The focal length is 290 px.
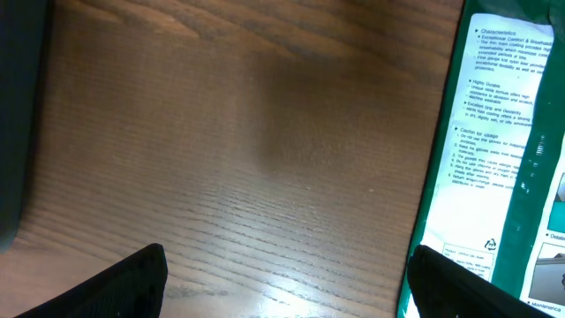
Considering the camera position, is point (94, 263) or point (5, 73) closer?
point (5, 73)

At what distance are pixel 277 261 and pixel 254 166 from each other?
0.07 metres

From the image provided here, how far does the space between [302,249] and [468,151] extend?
0.13 meters

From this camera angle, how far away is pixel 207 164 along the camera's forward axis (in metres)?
0.21

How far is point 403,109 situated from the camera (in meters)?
0.20

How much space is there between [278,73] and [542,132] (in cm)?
17.8

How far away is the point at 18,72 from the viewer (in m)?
0.19

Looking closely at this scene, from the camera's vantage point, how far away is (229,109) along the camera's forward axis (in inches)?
8.19

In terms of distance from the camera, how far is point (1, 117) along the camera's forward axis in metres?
0.18

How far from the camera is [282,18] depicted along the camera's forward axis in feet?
0.67

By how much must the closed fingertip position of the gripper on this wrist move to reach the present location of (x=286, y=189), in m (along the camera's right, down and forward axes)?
(0.002, -0.012, 0.113)

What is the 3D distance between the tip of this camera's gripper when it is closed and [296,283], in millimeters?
129

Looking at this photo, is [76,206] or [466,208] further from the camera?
[76,206]

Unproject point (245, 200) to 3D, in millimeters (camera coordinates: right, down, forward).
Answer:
(-28, 29, 210)

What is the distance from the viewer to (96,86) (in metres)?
0.21

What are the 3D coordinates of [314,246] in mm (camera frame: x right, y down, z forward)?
(22, 63, 209)

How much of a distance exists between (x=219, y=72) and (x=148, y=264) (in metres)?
0.15

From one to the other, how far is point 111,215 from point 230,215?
0.09m

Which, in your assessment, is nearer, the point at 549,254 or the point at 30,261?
the point at 549,254

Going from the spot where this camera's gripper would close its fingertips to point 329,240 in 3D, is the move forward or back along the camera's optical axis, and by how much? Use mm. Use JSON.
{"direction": "forward", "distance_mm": 113}

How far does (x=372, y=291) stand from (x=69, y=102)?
0.871 ft

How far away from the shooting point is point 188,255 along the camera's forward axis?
0.21 meters

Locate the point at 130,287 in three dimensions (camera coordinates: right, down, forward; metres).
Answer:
(-0.042, 0.035, 0.078)

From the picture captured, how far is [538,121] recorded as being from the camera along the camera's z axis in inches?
7.24

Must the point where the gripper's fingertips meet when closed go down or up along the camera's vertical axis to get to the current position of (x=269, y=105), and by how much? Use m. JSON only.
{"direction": "up", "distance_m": 0.073}
